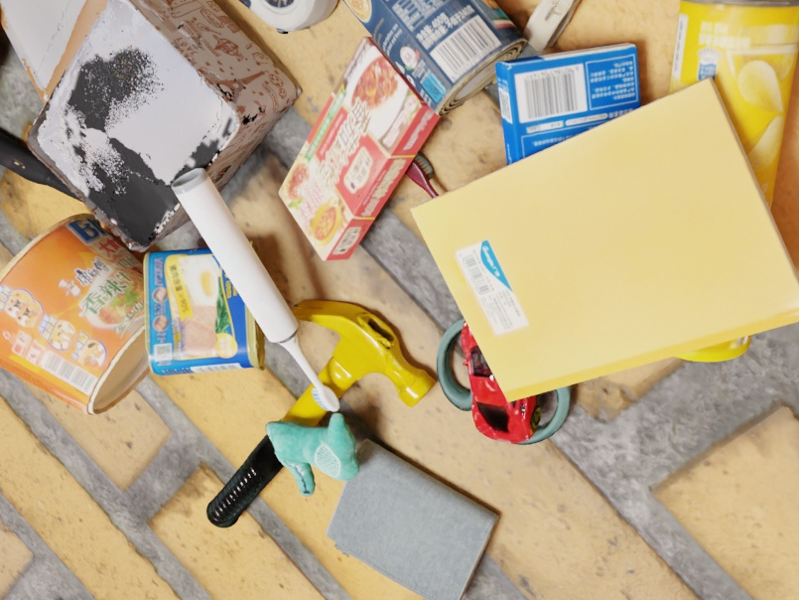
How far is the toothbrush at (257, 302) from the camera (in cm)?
68.2
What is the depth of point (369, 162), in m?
0.640
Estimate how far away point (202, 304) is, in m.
0.692
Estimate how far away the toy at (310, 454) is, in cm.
74.2
